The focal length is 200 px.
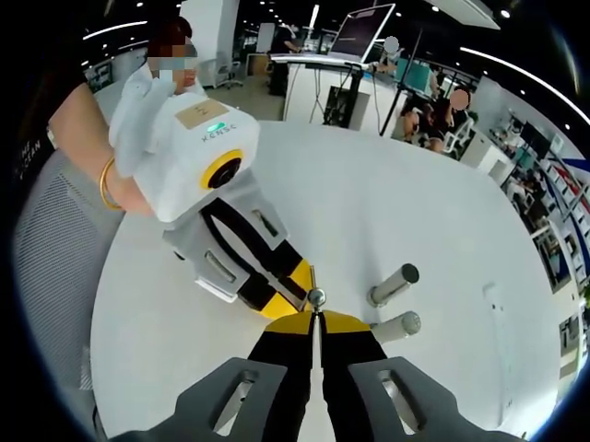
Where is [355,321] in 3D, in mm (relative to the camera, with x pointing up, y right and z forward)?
(-50, 24, 91)

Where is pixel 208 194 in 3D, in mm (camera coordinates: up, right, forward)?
(19, -62, 111)

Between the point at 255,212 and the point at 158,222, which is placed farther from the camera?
the point at 158,222

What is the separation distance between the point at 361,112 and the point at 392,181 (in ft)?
5.788

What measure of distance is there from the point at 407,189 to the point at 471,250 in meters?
0.173

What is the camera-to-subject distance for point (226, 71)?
275.7 centimetres

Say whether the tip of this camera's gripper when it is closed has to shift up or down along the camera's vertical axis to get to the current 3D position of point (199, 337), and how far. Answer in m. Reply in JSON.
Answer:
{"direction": "down", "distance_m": 0.042}

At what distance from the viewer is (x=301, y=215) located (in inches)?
9.78

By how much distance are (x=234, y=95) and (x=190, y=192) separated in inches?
145.36

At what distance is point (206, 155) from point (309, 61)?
0.489 metres

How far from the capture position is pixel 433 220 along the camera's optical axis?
28.9cm

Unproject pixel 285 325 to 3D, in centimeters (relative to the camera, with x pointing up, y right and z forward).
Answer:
(-5.2, -1.2, 9.1)

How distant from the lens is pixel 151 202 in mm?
73

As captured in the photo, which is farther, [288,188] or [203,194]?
[288,188]

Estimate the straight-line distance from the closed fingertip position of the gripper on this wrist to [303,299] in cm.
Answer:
2.5

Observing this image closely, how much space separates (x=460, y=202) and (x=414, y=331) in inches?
15.48

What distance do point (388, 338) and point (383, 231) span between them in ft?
0.502

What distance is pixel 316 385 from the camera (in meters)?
0.129

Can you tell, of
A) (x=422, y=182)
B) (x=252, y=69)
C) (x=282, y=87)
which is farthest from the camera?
(x=252, y=69)

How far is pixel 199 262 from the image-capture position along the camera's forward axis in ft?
0.362

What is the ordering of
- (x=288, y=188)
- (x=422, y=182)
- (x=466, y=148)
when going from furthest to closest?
(x=466, y=148) > (x=422, y=182) > (x=288, y=188)

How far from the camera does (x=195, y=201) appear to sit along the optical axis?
3.59 inches

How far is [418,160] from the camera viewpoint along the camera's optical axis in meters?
0.429

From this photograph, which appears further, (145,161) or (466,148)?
(466,148)

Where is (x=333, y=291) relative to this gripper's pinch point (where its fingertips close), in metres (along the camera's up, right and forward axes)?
(-0.007, 0.022, 0.066)

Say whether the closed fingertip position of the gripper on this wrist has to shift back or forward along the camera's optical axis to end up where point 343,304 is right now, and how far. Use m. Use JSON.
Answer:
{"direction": "forward", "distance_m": 0.058}

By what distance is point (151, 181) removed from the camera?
6.7cm
